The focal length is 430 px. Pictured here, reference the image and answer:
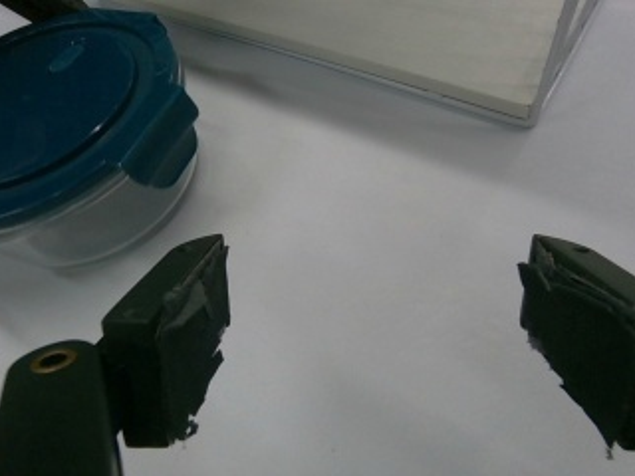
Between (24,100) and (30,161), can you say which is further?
(24,100)

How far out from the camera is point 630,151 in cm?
21.8

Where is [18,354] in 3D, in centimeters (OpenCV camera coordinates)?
(-14.9, 5.8, 22.2)

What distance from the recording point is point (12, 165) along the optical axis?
191 millimetres

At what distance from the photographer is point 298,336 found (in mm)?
200

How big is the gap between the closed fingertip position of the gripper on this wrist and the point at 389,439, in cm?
9.5

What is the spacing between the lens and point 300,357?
0.639ft

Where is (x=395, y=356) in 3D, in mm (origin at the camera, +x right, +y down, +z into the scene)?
(34, 52, 187)

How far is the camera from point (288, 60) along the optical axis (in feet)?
1.01

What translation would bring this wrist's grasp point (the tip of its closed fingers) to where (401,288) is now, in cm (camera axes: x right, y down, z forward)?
(2.6, 1.8, 9.1)

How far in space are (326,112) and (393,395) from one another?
0.18 metres

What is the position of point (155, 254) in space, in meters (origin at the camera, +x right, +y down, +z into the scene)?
(-0.088, 0.009, 0.239)

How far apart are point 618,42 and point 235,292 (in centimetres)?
27.8

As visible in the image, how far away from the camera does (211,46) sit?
0.33 meters

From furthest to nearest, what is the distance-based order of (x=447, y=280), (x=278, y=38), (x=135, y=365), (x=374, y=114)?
(x=278, y=38) → (x=374, y=114) → (x=447, y=280) → (x=135, y=365)

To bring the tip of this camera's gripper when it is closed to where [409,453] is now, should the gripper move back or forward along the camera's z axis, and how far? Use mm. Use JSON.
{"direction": "forward", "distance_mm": 55}

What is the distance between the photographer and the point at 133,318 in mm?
68

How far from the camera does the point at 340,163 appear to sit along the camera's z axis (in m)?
0.25

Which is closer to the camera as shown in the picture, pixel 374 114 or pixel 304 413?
pixel 304 413

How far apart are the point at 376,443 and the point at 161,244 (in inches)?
5.99

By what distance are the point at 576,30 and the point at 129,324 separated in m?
0.30

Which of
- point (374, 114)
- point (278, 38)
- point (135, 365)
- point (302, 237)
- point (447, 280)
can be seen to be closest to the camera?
point (135, 365)

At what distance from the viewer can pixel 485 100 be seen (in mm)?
241

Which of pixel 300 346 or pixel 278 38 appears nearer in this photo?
pixel 300 346

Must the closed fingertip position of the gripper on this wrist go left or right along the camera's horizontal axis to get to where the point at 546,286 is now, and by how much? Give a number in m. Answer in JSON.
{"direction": "right", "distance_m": 0.033}

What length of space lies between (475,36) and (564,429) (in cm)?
22.5
